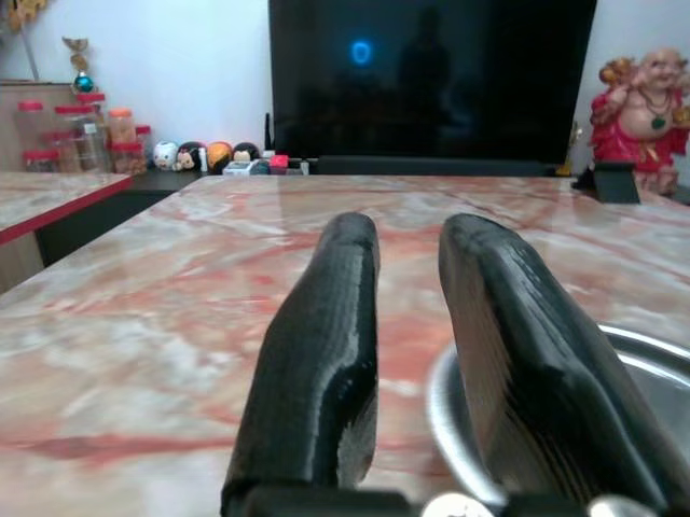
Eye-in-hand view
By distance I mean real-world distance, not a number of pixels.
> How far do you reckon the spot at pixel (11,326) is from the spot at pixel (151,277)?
Roughly 127 mm in a straight line.
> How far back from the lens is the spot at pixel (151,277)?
That's 464 mm.
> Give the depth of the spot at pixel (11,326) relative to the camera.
Estimated at 372 mm.
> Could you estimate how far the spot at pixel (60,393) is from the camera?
292 mm, roughly.
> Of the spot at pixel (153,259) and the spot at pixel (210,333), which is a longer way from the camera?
The spot at pixel (153,259) is deeper.
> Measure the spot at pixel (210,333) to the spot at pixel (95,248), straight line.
287 mm or so.
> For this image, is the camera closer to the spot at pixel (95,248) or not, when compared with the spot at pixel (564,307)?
no
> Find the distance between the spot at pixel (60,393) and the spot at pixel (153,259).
I get 240 mm.
